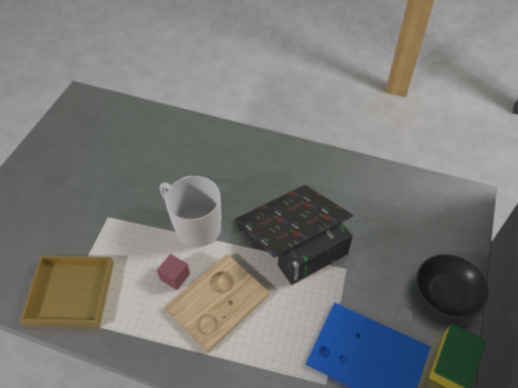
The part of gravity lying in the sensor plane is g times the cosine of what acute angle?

54°.

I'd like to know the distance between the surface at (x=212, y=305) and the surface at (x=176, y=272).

89 mm.

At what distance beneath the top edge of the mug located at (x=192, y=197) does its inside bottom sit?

97 mm.

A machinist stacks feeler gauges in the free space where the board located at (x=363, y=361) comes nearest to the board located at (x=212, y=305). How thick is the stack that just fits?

110 mm.

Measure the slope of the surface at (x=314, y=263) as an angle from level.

90°.

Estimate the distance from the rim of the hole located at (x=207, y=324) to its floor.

5 mm.

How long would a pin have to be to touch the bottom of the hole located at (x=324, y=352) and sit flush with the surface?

7 mm.

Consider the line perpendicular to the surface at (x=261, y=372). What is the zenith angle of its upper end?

1°.

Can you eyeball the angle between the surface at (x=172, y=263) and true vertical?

90°.

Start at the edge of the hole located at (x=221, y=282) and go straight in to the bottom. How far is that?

11 mm.

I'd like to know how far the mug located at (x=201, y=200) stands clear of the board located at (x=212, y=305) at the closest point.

43 mm.

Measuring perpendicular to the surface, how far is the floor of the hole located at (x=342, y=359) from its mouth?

4 mm.

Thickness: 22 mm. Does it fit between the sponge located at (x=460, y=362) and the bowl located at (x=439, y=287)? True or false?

False.

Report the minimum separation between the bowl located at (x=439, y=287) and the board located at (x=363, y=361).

58 mm.

